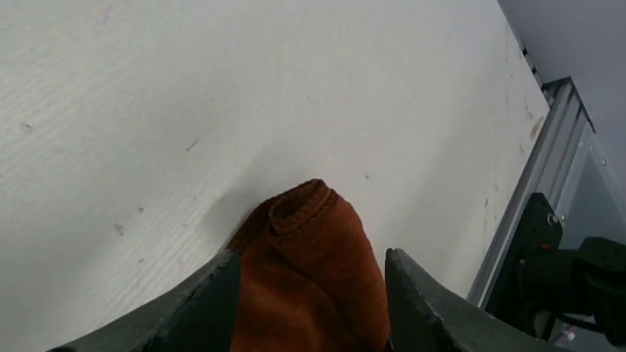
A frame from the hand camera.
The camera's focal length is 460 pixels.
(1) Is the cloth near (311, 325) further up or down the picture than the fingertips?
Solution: down
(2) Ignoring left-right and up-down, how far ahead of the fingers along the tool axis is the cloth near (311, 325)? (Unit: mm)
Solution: 41 millimeters
